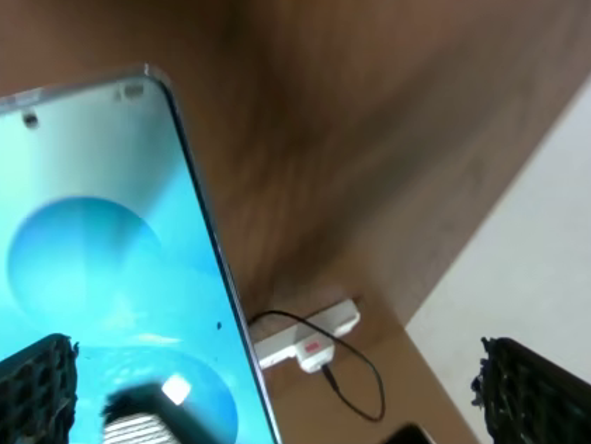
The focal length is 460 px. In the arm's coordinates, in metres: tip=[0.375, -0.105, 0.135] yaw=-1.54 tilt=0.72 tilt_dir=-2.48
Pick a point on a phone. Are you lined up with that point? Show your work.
Phone: at (47, 180)
Going straight down, the gripper lands at: (188, 185)
Error right in the image ≈ -0.032 m
Error up in the image ≈ 0.004 m
Image right, in the arm's axes = (cos(yaw), sin(yaw)) = (cos(-1.54), sin(-1.54)) = (0.031, -1.000)
Image up, in the arm's axes = (-sin(yaw), cos(yaw)) = (1.000, 0.031)
Move = error right * image right + error up * image up = -0.032 * (0.031, -1.000) + 0.004 * (1.000, 0.031) = (0.003, 0.032) m
New position = tip + move = (0.375, -0.105) + (0.003, 0.032) = (0.378, -0.073) m
Length of the move = sqrt(0.003^2 + 0.032^2) = 0.032 m
Lined up (within 0.02 m)? 0.032 >= 0.02, so no
